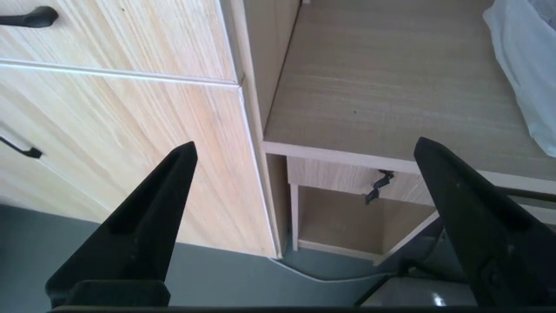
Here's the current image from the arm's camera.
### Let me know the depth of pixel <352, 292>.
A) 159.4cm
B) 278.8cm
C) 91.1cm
C) 91.1cm

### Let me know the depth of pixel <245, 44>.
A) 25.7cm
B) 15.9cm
A) 25.7cm

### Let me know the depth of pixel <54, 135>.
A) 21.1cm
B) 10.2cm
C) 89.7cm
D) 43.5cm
D) 43.5cm

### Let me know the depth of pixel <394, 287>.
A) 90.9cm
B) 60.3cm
A) 90.9cm

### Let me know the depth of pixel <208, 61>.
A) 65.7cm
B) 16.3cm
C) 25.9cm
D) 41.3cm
C) 25.9cm

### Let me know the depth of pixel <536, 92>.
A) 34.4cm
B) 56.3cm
A) 34.4cm

